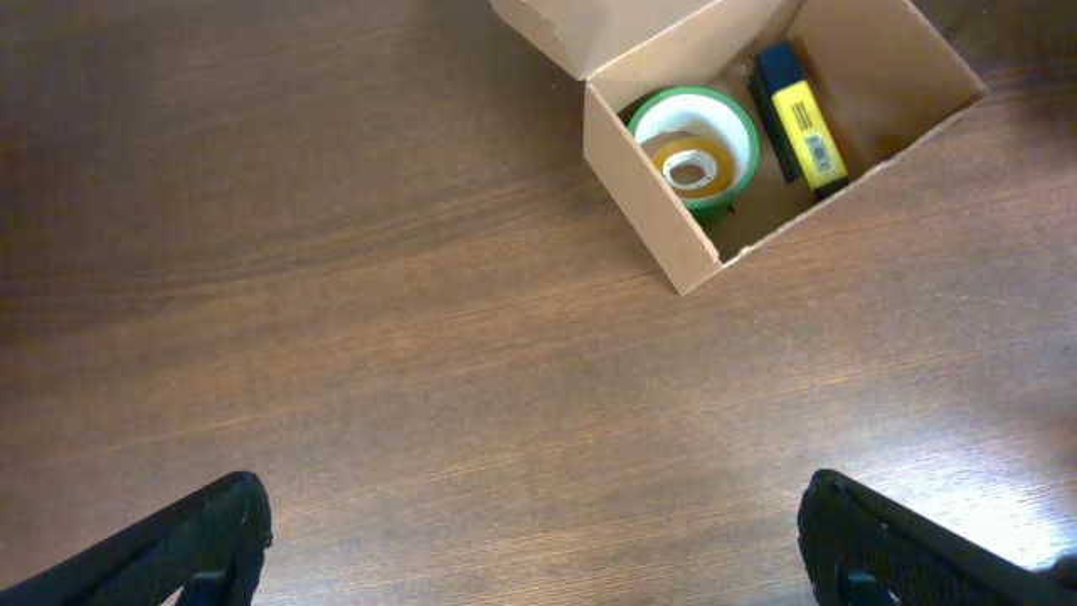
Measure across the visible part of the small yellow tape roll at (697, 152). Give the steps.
Actual span ≈ 4.8 cm
Opposite edges: (685, 137), (705, 197)
Apparent span = √((705 − 685)² + (197 − 137)²) = 63 px
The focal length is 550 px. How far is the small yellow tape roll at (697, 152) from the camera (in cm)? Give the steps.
Distance = focal length × actual span ÷ apparent span = 550 × 4.8 ÷ 63 = 41.9 cm
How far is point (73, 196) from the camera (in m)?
0.453
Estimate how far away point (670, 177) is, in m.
0.410
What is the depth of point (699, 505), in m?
0.377
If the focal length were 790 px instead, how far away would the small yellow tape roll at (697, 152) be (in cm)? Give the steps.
Distance = focal length × actual span ÷ apparent span = 790 × 4.8 ÷ 63 = 60.2 cm
